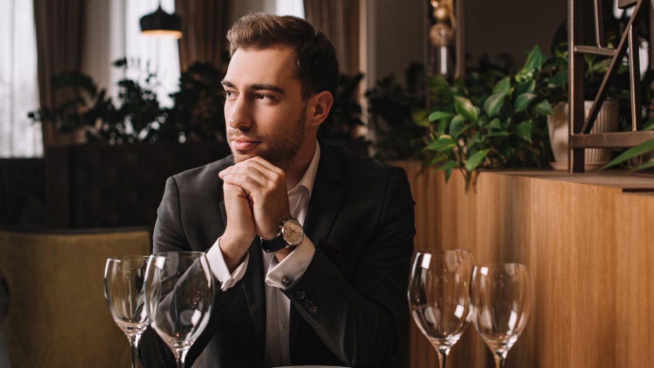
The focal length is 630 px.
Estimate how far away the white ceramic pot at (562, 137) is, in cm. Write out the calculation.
Edge pixels: (547, 127), (618, 127)
True size ≈ 18.2 cm
Size in pixels = 618 - 547 = 71 px
Depth = focal length × true size / size in pixels = 630 × 18.2 / 71 = 161.5 cm
